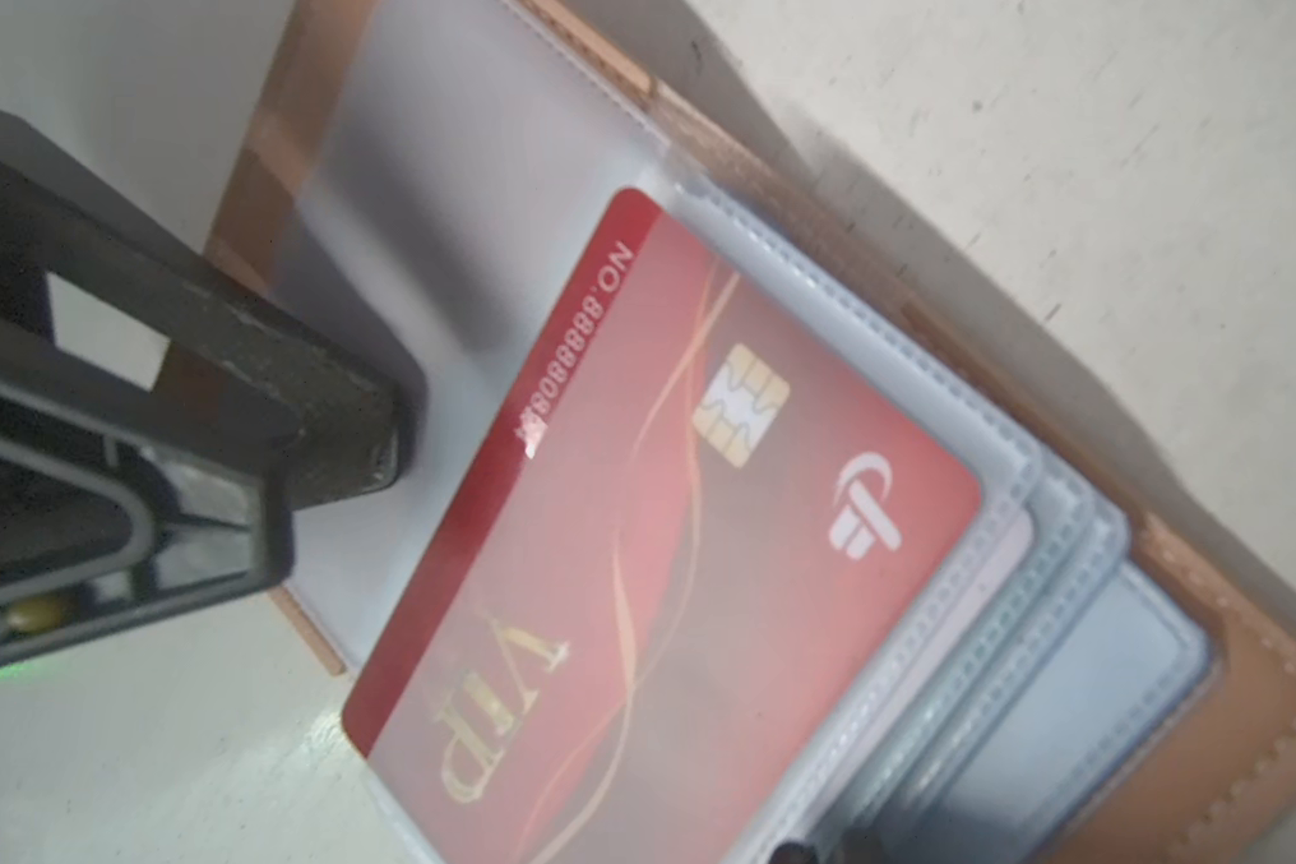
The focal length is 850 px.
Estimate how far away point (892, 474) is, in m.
0.088
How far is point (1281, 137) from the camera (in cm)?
8.2
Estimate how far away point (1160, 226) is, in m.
0.087
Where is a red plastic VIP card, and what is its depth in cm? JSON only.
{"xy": [703, 518], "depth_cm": 9.7}
